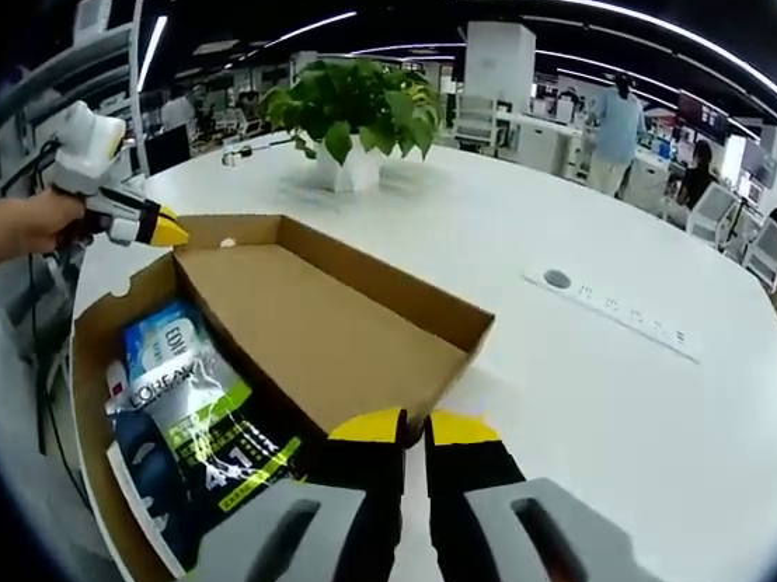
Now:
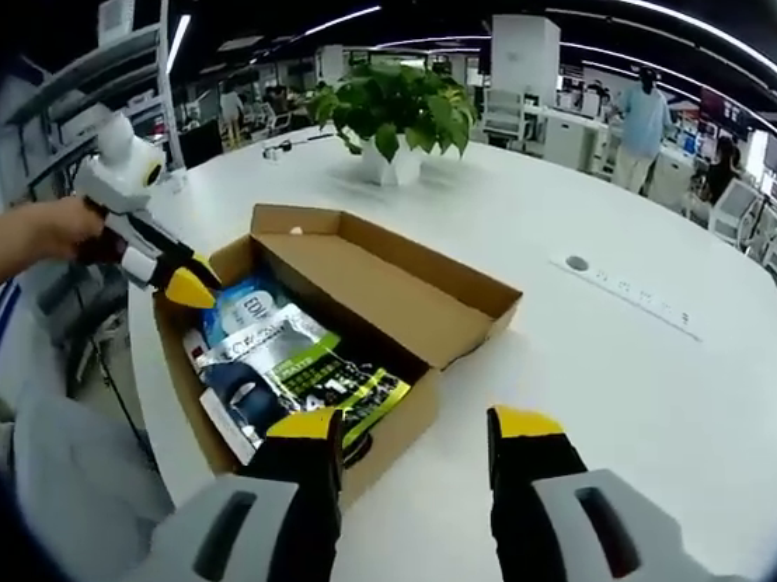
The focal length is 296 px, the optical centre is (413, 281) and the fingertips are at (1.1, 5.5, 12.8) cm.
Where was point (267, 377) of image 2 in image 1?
[167, 437]
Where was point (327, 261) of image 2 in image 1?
[249, 284]
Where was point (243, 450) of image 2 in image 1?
[146, 524]
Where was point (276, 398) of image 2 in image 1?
[175, 465]
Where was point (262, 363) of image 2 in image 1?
[165, 418]
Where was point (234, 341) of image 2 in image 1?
[143, 384]
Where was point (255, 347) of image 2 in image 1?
[161, 394]
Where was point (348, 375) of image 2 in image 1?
[255, 442]
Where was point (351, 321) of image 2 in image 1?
[254, 372]
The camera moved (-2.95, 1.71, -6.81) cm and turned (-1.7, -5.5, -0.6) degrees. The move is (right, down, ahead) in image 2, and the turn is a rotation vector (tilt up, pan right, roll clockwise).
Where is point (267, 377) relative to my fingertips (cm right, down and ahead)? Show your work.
Match in image 1: (167, 437)
Lens distortion: too large to triangulate
Depth by eye ≈ 20.3 cm
Right of the camera ≈ -11.5 cm
Down from the camera ≈ 7.6 cm
Offset = (right, down, depth) − fingertips = (-11.5, 7.6, 20.3) − (1.1, 5.5, 12.8) = (-12.6, 2.1, 7.5) cm
If I closed now, would that point be between the fingertips? no
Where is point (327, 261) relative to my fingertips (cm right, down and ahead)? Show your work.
Match in image 1: (249, 284)
Lens distortion: too large to triangulate
Depth by eye ≈ 32.6 cm
Right of the camera ≈ -9.8 cm
Down from the camera ≈ -2.3 cm
Offset = (right, down, depth) − fingertips = (-9.8, -2.3, 32.6) − (1.1, 5.5, 12.8) = (-10.9, -7.8, 19.8) cm
If I closed now, would that point be between the fingertips? no
